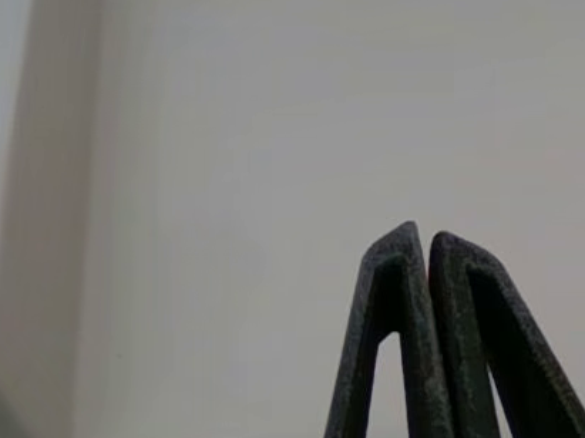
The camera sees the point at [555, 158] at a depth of 31 centimetres.
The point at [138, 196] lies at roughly 32 centimetres from the camera.
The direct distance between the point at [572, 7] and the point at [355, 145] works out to 11 centimetres.
